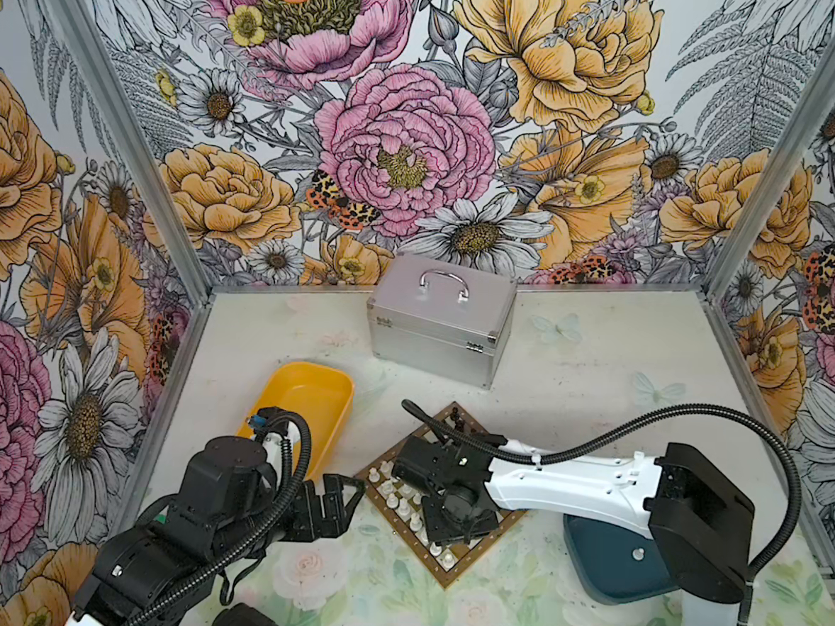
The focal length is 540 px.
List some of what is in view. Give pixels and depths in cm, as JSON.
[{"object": "silver aluminium case", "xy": [422, 313], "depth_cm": 99.3}]
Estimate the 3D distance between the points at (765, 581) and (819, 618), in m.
0.078
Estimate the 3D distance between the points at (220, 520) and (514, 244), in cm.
88.5
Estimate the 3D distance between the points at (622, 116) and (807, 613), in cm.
86.0
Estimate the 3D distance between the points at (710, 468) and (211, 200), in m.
1.024
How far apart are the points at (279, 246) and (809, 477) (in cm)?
114.6
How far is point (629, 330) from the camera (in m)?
1.186
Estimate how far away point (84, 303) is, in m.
0.870
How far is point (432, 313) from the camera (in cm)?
99.2
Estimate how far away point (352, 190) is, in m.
1.087
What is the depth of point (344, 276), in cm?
127.2
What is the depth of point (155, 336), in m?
1.094
